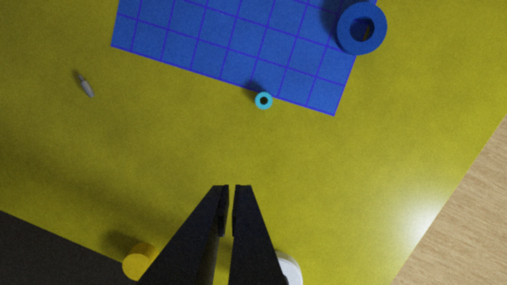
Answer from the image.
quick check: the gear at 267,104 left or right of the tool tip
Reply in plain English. Right.
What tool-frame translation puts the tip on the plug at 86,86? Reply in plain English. Travel 8.7 inches left, 1.0 inches up and 11.6 inches forward.
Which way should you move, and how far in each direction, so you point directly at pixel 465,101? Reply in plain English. Needs 12.2 inches right and 0.1 inches up to point at pixel 465,101.
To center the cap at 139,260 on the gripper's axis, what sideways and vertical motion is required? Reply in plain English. Translate 6.4 inches left and 9.2 inches down.
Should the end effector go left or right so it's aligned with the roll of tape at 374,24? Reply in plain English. Right, judging by the image.
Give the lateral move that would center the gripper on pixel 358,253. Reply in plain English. For pixel 358,253: 7.0 inches right.
